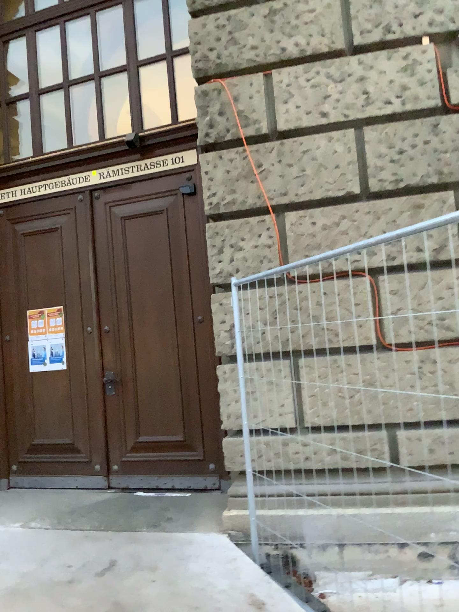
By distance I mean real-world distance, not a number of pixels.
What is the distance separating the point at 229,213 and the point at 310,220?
1.86ft

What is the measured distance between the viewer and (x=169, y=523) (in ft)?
11.8

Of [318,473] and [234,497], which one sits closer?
[318,473]

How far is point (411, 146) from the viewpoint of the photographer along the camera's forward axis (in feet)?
11.0

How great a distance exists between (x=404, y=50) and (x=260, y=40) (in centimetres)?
98

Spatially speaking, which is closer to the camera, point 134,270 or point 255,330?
point 255,330

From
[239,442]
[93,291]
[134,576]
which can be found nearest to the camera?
[134,576]

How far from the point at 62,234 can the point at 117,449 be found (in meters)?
2.11

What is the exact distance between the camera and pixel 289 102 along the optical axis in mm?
3527

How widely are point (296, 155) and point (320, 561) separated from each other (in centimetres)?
259

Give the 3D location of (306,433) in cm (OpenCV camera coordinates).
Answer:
(47, 81, 310)

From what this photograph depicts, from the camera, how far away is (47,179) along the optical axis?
16.3 feet

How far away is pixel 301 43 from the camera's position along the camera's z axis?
139 inches

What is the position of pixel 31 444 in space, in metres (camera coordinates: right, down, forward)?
(-1.92, 1.42, 4.95)

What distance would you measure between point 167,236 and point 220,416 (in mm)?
1721

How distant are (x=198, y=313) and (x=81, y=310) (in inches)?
46.6

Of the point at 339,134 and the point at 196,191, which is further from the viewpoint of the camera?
the point at 196,191

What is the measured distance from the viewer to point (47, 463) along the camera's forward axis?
486 centimetres

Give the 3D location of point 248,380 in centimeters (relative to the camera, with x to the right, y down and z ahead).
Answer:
(14, 54, 341)

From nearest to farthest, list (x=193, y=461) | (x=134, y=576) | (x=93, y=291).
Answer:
(x=134, y=576) → (x=193, y=461) → (x=93, y=291)

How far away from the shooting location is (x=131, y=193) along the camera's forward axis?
4.70 m

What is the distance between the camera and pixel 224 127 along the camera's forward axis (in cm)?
361

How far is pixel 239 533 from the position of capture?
3350mm
